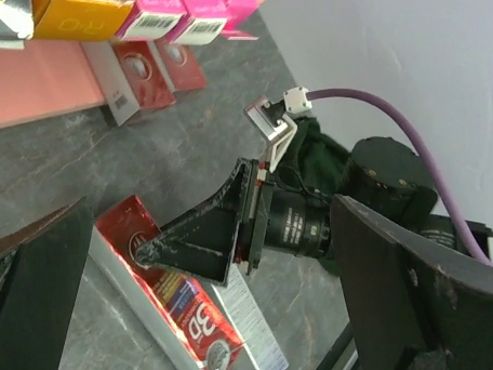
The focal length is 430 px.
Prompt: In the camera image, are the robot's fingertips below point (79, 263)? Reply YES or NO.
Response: NO.

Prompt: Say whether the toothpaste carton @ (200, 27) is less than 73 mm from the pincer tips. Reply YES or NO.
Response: NO.

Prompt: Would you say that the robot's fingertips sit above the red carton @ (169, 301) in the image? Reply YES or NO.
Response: YES.

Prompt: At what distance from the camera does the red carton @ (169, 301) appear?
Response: 394 mm.

